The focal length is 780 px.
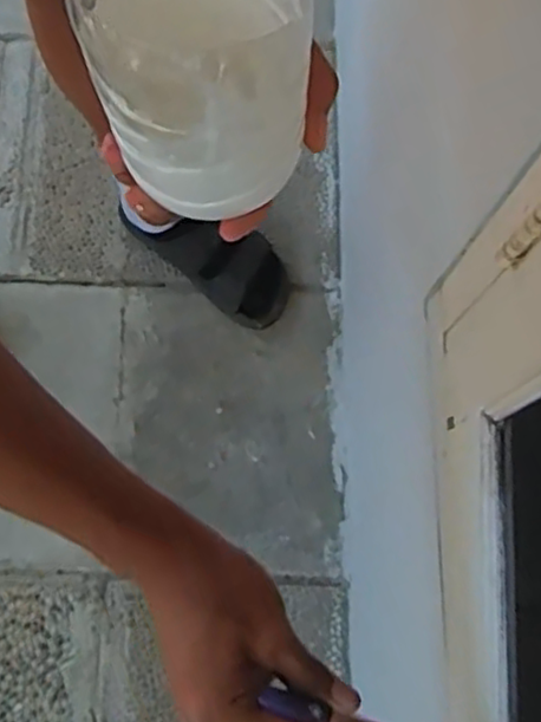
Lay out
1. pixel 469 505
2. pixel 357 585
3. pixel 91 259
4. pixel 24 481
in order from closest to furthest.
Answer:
1. pixel 24 481
2. pixel 469 505
3. pixel 357 585
4. pixel 91 259

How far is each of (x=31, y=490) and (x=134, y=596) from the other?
2.235ft

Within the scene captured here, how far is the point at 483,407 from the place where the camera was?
52.9 cm

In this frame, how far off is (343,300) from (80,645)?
22.71 inches

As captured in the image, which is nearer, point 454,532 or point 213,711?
point 213,711

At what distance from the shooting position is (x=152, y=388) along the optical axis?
1.09m

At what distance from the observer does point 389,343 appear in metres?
1.08

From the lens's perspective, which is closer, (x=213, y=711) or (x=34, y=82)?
(x=213, y=711)

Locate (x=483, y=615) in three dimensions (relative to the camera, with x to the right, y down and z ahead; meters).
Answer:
(0.132, 0.157, 0.506)

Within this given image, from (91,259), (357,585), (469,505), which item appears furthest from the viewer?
(91,259)

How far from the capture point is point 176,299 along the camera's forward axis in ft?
3.67

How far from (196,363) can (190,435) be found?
0.10 metres

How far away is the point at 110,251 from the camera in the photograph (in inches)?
44.67

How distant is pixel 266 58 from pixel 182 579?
255mm

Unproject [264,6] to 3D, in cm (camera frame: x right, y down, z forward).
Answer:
(-0.3, -14.8, 31.9)

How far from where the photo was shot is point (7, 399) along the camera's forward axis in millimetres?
382

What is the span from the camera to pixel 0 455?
0.37m

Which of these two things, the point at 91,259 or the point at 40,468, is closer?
the point at 40,468

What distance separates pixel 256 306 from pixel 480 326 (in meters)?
0.58

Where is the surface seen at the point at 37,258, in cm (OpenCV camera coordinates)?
(-34.1, -15.0, 112.3)

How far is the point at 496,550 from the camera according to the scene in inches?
19.96

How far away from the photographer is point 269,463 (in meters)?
1.07

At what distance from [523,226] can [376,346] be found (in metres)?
0.66
